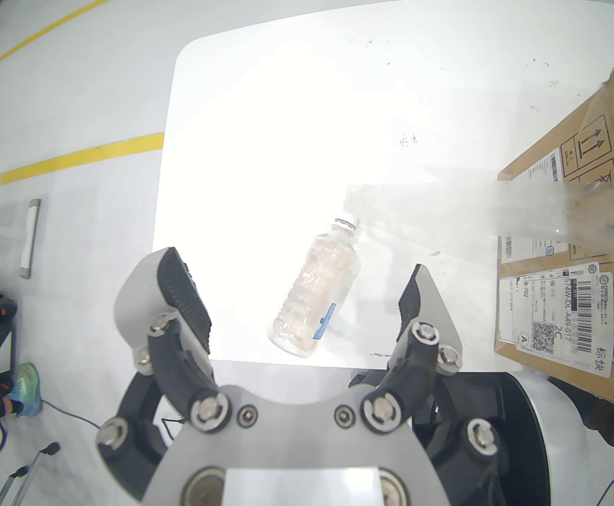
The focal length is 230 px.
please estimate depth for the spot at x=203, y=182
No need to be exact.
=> 38 centimetres.
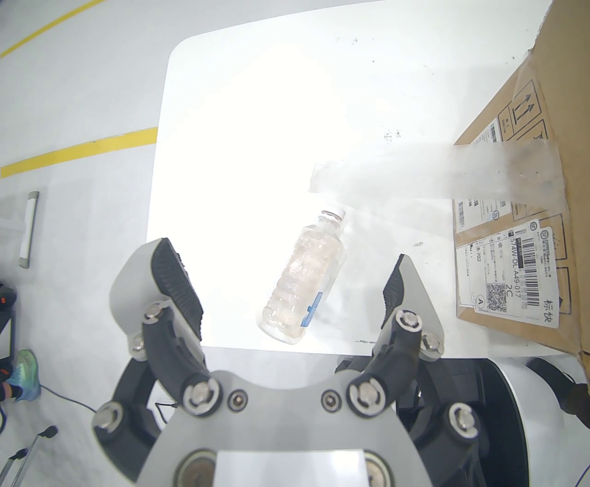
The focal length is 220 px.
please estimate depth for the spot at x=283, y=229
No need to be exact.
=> 34 centimetres.
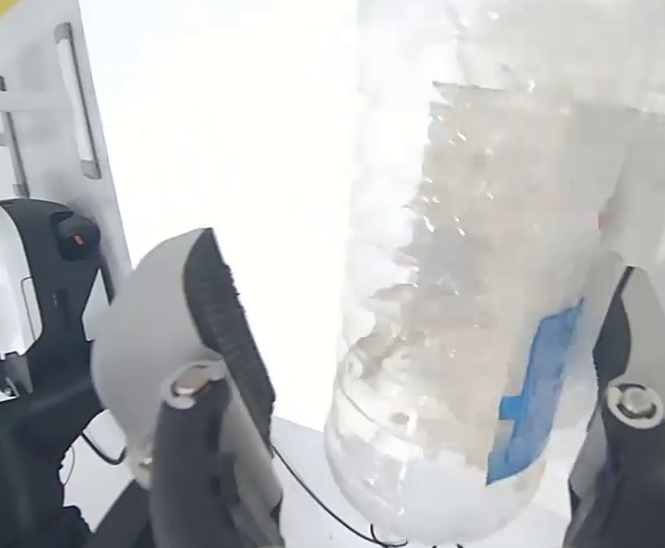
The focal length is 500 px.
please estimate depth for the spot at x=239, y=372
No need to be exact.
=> 11 centimetres.
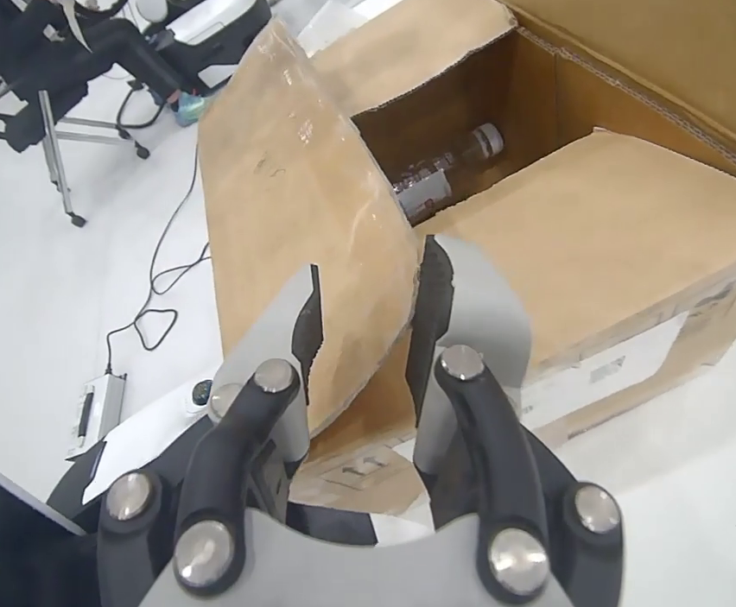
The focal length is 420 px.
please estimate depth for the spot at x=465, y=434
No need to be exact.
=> 8 centimetres.
